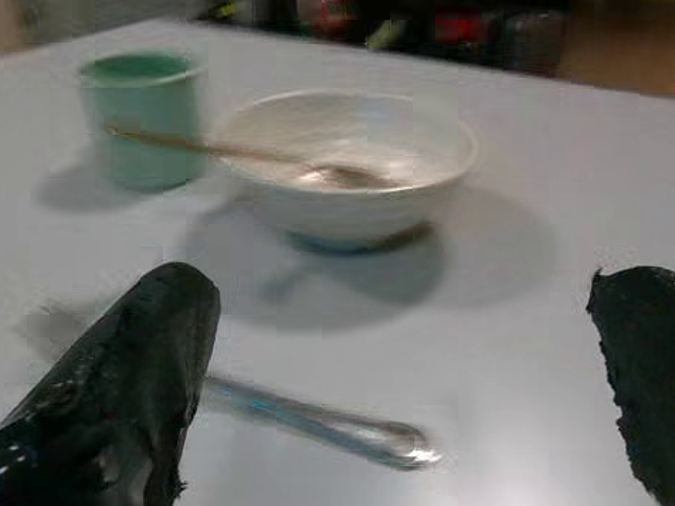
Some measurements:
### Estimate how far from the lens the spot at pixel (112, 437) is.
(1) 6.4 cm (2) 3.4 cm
(1)

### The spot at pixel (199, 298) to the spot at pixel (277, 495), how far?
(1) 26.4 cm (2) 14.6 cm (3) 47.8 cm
(2)

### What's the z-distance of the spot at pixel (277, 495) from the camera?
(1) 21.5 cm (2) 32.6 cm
(1)

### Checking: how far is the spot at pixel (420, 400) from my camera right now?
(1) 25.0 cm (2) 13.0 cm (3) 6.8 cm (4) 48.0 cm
(1)

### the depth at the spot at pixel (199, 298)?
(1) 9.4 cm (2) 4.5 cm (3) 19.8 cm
(1)

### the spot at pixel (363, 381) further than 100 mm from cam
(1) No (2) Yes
(2)

